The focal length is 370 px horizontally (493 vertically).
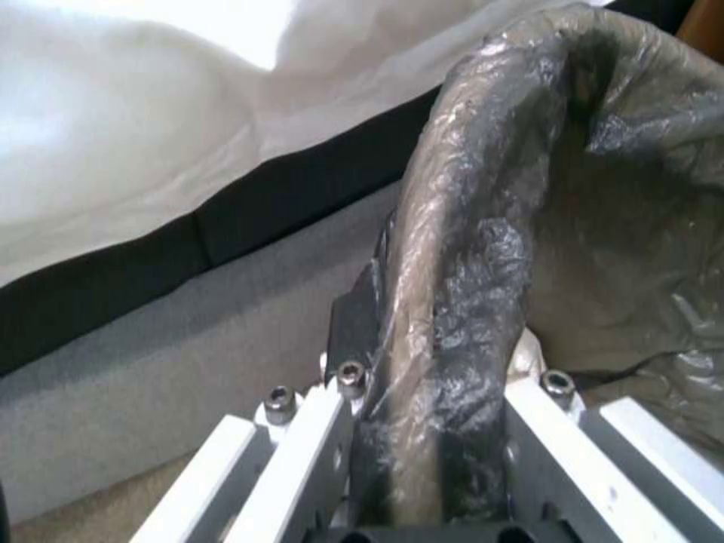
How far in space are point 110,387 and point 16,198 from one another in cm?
18.0

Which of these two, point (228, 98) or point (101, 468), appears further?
point (101, 468)

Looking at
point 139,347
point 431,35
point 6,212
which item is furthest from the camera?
point 139,347

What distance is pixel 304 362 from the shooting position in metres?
0.40

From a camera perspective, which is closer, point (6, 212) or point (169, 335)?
point (6, 212)

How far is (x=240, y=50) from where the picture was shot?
15.9 cm

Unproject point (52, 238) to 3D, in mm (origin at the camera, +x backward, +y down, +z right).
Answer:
(-181, -15, -155)

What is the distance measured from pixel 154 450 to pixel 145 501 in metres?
0.05

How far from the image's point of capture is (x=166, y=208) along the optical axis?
8.27 inches

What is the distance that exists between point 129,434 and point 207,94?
28.2cm

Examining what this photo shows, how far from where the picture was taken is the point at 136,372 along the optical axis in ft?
0.97

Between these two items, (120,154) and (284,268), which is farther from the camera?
(284,268)

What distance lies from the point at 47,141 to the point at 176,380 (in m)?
0.21

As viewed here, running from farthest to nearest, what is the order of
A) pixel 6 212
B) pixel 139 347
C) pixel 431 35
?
pixel 139 347, pixel 431 35, pixel 6 212

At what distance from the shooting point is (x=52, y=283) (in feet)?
0.80

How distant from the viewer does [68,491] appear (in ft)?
1.17

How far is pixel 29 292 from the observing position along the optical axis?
24.0cm

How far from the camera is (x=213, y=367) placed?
0.33 metres

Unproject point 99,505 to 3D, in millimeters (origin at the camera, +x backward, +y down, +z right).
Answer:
(-379, 178, -274)

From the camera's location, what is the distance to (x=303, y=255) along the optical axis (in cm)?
34.4

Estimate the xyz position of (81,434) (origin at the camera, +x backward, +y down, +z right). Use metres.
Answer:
(-0.311, 0.101, -0.240)
